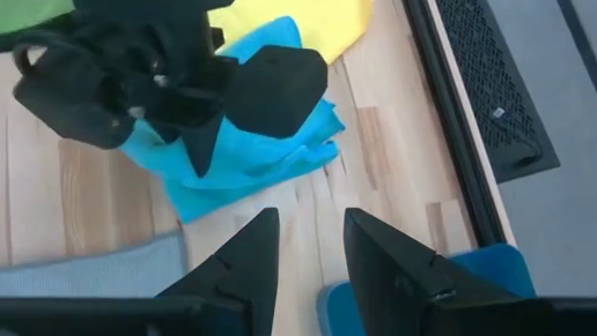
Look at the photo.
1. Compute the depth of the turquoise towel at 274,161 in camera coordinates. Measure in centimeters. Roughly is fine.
37
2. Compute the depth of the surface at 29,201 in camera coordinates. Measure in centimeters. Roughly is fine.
33
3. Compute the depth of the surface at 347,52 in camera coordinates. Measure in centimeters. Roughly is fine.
43
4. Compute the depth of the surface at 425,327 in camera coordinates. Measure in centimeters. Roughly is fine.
6
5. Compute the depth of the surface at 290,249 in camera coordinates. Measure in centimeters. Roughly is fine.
37
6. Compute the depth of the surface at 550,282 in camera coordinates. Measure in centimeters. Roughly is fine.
136
